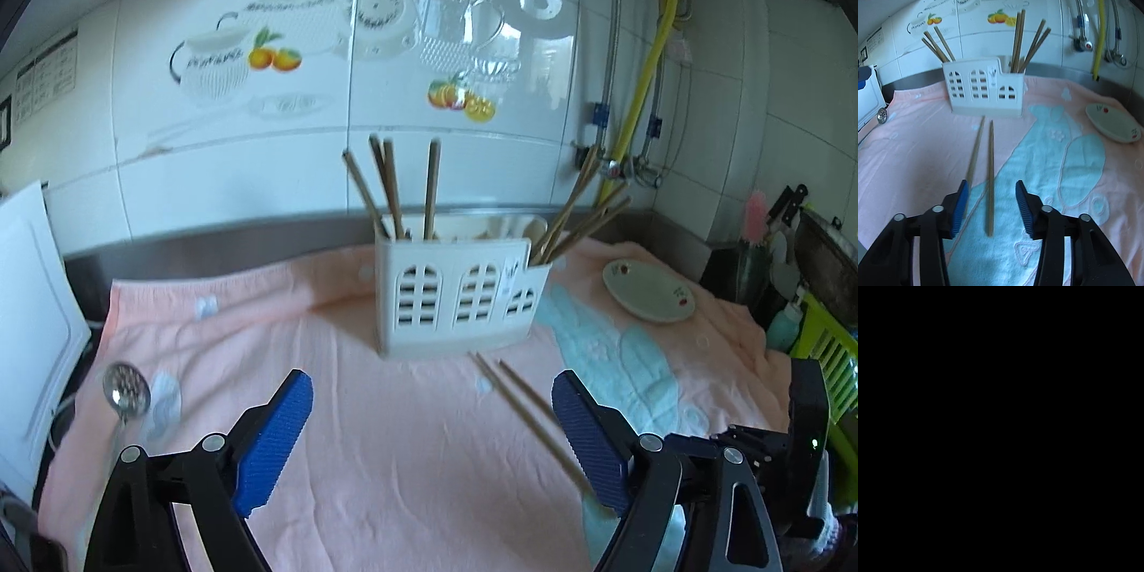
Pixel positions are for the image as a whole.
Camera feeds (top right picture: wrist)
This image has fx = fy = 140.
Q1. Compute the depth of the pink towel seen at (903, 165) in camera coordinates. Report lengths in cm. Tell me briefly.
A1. It's about 20.7 cm away.

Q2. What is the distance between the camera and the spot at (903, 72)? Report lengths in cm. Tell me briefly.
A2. Roughly 42.8 cm.

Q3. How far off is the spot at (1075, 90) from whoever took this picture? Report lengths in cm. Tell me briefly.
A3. Depth: 35.9 cm.

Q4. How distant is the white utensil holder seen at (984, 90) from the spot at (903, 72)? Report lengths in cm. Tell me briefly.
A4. Best guess: 46.6 cm.

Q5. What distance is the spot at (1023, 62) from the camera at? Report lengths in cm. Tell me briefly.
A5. 26.1 cm.

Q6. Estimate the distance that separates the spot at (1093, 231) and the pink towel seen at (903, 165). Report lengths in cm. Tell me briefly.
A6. I get 28.7 cm.

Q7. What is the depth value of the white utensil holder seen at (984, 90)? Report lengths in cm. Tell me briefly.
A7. Maybe 28.5 cm.

